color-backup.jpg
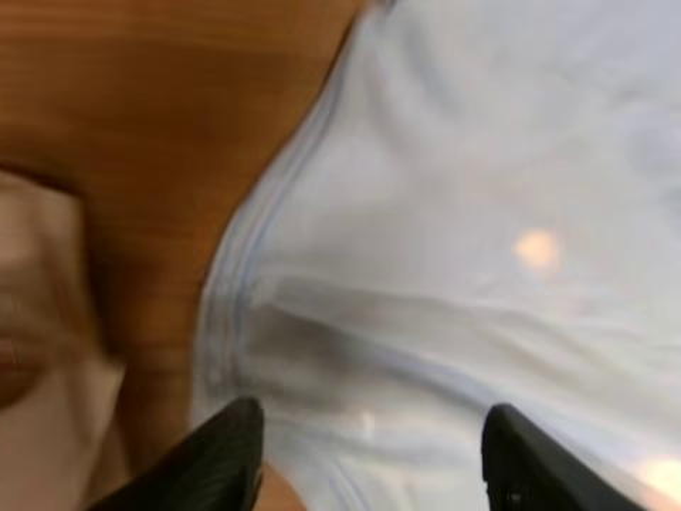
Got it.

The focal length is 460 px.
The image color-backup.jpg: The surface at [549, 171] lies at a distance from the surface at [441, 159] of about 1.6 inches.
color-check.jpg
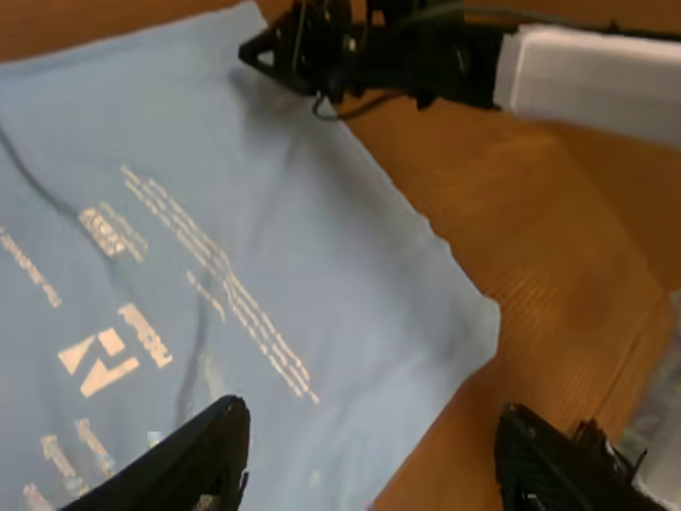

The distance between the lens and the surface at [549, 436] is 2.9 inches.
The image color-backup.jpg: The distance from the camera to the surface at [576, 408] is 7.2 inches.
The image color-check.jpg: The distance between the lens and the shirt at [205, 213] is 17.3 inches.
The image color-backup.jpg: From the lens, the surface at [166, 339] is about 6.7 inches away.
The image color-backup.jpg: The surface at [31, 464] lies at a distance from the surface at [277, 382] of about 2.9 inches.
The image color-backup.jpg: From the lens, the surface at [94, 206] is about 6.3 inches away.
